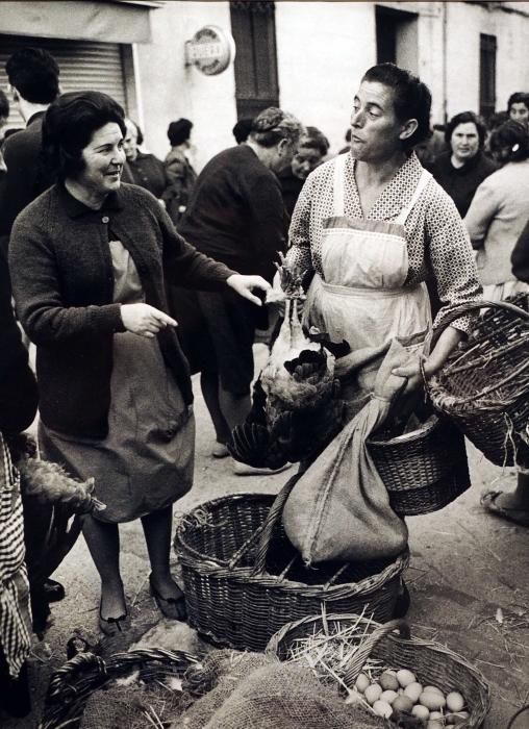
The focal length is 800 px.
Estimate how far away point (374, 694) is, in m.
2.42
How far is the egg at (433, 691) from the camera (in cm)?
246.3
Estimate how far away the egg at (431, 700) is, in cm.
242.6
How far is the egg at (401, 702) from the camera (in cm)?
239.3
